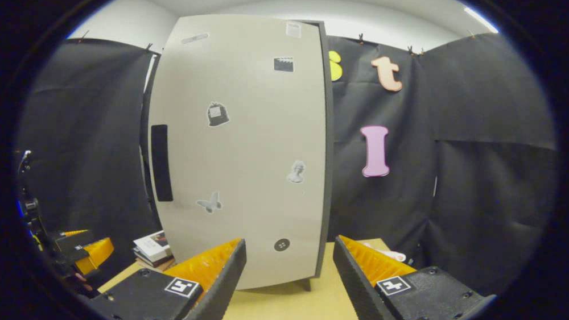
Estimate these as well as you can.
Query: The point at column 299, row 262 — depth? (Unit: mm)
Result: roughly 426 millimetres
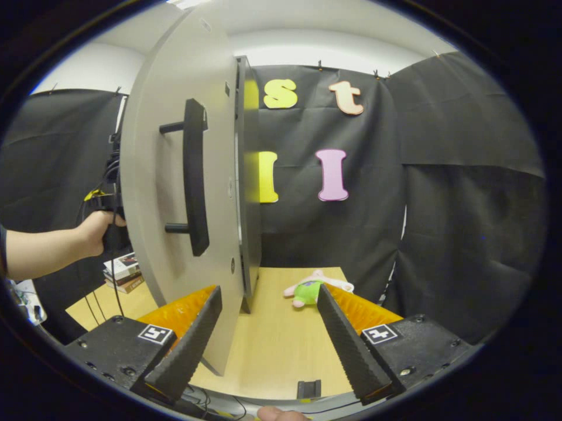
Query: The point at column 157, row 332 — depth? (Unit: mm)
Result: roughly 58 millimetres
